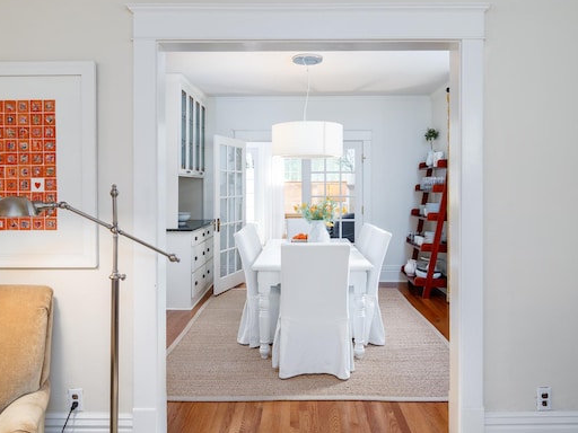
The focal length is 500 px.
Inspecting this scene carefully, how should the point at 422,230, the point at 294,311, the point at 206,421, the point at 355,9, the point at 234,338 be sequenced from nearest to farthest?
the point at 355,9 → the point at 206,421 → the point at 294,311 → the point at 234,338 → the point at 422,230

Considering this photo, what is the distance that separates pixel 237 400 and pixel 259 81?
373 centimetres

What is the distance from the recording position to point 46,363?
2.05 metres

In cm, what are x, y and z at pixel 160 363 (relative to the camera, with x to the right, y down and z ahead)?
(-59, 67, 230)

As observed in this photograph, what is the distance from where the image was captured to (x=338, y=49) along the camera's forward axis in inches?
92.3

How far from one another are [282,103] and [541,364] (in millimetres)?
4908

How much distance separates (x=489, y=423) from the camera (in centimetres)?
224

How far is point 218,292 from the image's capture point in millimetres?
5742

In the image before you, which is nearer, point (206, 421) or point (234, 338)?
point (206, 421)

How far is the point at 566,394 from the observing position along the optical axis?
7.38 ft

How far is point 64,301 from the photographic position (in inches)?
90.2

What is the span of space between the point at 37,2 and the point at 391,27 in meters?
1.56

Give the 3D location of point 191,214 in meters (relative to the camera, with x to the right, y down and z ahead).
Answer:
(-1.24, -0.02, 6.41)

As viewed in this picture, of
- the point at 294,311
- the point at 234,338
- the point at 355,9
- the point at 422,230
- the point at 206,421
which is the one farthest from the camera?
the point at 422,230

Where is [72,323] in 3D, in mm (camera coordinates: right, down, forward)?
(-979, 484, 2288)

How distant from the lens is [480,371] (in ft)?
7.31

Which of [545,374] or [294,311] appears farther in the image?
[294,311]

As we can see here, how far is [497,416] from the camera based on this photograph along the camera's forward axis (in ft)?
7.37

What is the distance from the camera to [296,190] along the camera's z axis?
6932 millimetres

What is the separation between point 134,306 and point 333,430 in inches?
46.6

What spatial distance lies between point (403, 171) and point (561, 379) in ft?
14.6

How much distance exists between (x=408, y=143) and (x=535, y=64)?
169 inches

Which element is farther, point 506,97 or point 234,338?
point 234,338
